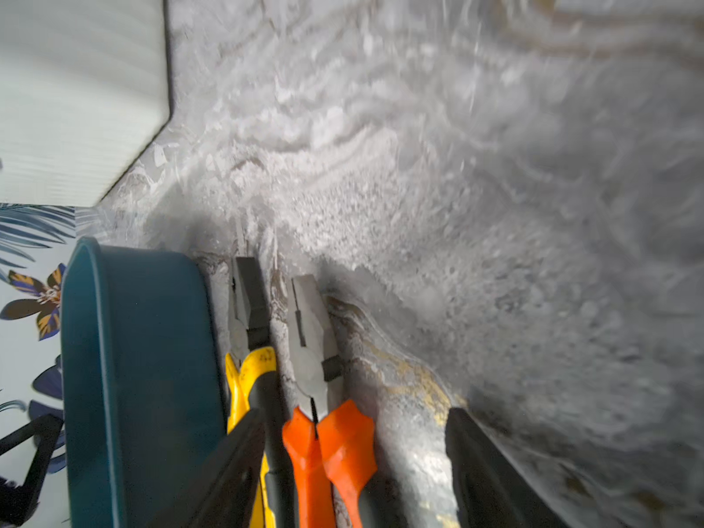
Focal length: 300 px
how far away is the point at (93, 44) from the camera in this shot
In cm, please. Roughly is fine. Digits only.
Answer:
22
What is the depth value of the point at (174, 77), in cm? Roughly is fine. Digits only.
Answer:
27
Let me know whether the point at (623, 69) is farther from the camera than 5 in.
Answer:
no
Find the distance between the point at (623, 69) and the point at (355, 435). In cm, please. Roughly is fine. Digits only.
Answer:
14
